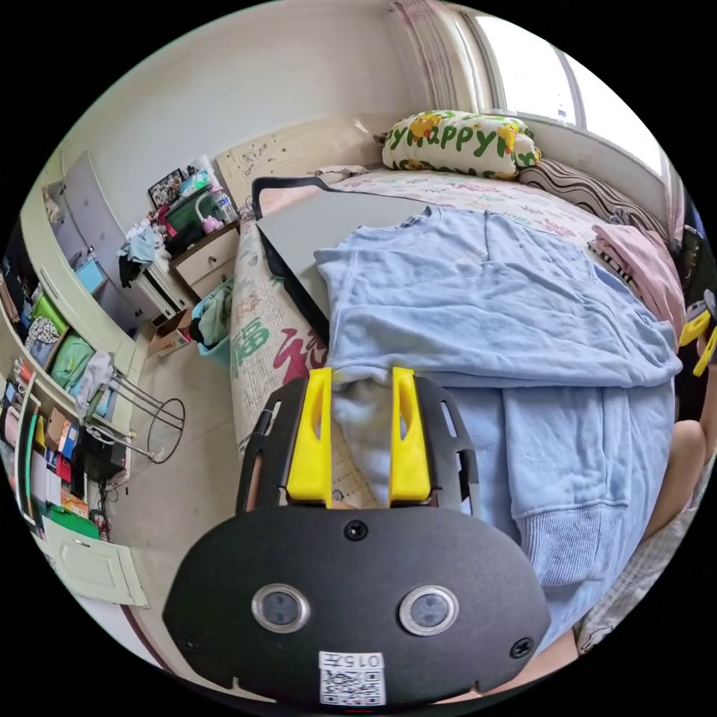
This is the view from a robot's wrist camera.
the surface at (538,382) distance from viewpoint: 15.1 cm.
the surface at (487,439) range from camera: 14.2 cm.
the surface at (285,491) range from camera: 6.1 cm.
closest to lens, the surface at (264,486) or the surface at (419,405): The surface at (264,486).
